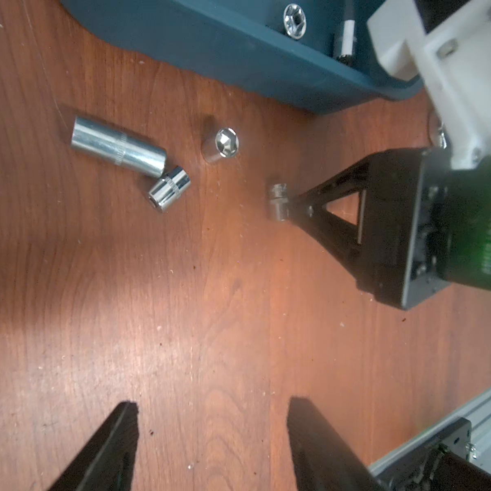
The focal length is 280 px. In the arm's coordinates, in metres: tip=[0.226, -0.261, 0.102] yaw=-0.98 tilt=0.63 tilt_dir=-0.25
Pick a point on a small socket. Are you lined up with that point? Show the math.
Small socket: pixel (278, 201)
Spot straight below the gripper: (148, 325)
Gap right in the picture ≈ 0.096 m
Gap up in the picture ≈ 0.077 m
Picture right, in the arm's axes = (cos(yaw), sin(yaw)) = (cos(-0.98), sin(-0.98)) = (0.557, -0.830)
Picture up, in the arm's axes = (-sin(yaw), cos(yaw)) = (0.830, 0.557)
Move = gap right × picture right + gap up × picture up = 0.096 × (0.557, -0.830) + 0.077 × (0.830, 0.557) = (0.117, -0.037) m
Target = tip + move = (0.226, -0.261) + (0.117, -0.037) = (0.343, -0.298) m
Length of the move = √(0.117² + (-0.037)²) = 0.123 m
Lined up (within 0.02 m)? 0.123 ≥ 0.02, so no
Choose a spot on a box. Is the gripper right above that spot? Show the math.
Box: pixel (253, 56)
Spot straight below the gripper: (148, 325)
Gap right in the picture ≈ 0.044 m
Gap up in the picture ≈ 0.141 m
Picture right, in the arm's axes = (cos(yaw), sin(yaw)) = (cos(-0.98), sin(-0.98)) = (0.557, -0.830)
Picture up, in the arm's axes = (-sin(yaw), cos(yaw)) = (0.830, 0.557)
Move = gap right × picture right + gap up × picture up = 0.044 × (0.557, -0.830) + 0.141 × (0.830, 0.557) = (0.142, 0.042) m
Target = tip + move = (0.226, -0.261) + (0.142, 0.042) = (0.368, -0.219) m
Length of the move = √(0.142² + 0.042²) = 0.148 m
Lined up (within 0.02 m)? 0.148 ≥ 0.02, so no
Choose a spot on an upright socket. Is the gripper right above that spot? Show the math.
Upright socket: pixel (222, 144)
Spot straight below the gripper: (148, 325)
Gap right in the picture ≈ 0.044 m
Gap up in the picture ≈ 0.107 m
Picture right, in the arm's axes = (cos(yaw), sin(yaw)) = (cos(-0.98), sin(-0.98)) = (0.557, -0.830)
Picture up, in the arm's axes = (-sin(yaw), cos(yaw)) = (0.830, 0.557)
Move = gap right × picture right + gap up × picture up = 0.044 × (0.557, -0.830) + 0.107 × (0.830, 0.557) = (0.113, 0.023) m
Target = tip + move = (0.226, -0.261) + (0.113, 0.023) = (0.339, -0.238) m
Length of the move = √(0.113² + 0.023²) = 0.115 m
Lined up (within 0.02 m)? 0.115 ≥ 0.02, so no
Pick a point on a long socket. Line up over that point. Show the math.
Long socket: pixel (118, 146)
Spot straight below the gripper: (148, 325)
Gap right in the picture ≈ -0.019 m
Gap up in the picture ≈ 0.098 m
Picture right, in the arm's axes = (cos(yaw), sin(yaw)) = (cos(-0.98), sin(-0.98)) = (0.557, -0.830)
Picture up, in the arm's axes = (-sin(yaw), cos(yaw)) = (0.830, 0.557)
Move = gap right × picture right + gap up × picture up = -0.019 × (0.557, -0.830) + 0.098 × (0.830, 0.557) = (0.071, 0.070) m
Target = tip + move = (0.226, -0.261) + (0.071, 0.070) = (0.297, -0.191) m
Length of the move = √(0.071² + 0.070²) = 0.100 m
Lined up before the move (within 0.02 m)? 0.100 ≥ 0.02, so no
